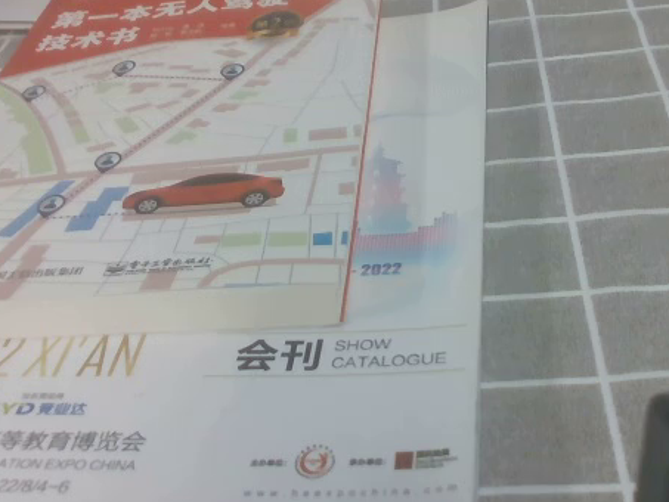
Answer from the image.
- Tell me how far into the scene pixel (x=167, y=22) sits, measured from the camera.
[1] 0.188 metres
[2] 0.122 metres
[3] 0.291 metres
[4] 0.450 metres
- 4
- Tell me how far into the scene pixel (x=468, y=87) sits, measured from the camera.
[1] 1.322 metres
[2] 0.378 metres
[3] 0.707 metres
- 2
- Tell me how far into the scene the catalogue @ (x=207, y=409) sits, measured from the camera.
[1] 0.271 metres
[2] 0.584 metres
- 1
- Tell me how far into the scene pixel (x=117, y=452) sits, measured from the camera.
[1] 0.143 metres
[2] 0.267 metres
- 2
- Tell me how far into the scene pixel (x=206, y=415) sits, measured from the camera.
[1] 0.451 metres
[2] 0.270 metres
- 2
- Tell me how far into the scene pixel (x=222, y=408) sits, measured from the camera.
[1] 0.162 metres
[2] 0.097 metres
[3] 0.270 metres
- 3
